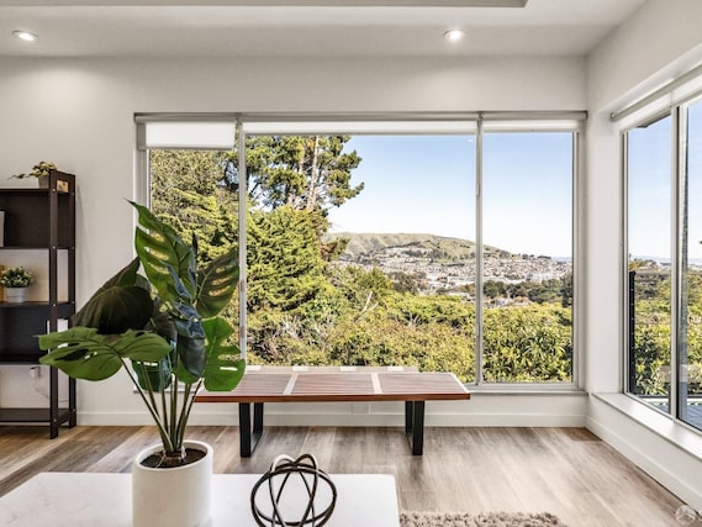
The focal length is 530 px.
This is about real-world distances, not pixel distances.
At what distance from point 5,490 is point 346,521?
2.56m

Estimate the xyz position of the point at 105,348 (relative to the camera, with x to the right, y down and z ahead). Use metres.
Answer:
(-0.46, 0.16, 1.01)

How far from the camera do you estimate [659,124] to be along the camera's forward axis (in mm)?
3310

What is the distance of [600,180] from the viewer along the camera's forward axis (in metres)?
3.82

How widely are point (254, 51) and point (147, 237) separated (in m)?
3.09

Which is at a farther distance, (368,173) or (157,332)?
(368,173)

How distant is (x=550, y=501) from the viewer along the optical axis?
268cm

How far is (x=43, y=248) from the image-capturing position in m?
3.80

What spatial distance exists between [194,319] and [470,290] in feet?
10.6

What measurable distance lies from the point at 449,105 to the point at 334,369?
219 centimetres

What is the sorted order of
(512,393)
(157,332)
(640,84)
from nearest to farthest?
1. (157,332)
2. (640,84)
3. (512,393)

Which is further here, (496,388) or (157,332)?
(496,388)

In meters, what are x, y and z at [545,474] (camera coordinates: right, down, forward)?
(1.13, 1.22, 3.03)

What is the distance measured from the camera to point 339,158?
13.6ft

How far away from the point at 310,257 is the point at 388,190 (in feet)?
2.64

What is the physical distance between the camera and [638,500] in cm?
269

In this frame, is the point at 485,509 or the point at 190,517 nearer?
the point at 190,517

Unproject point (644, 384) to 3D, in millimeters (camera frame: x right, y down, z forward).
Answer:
(1976, 813, 3503)

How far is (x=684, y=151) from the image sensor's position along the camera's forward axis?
3060mm

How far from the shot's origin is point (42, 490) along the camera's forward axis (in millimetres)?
1393

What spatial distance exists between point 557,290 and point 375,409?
1.68 metres

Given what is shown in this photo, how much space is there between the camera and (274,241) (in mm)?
4172

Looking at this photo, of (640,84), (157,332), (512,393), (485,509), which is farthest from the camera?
(512,393)
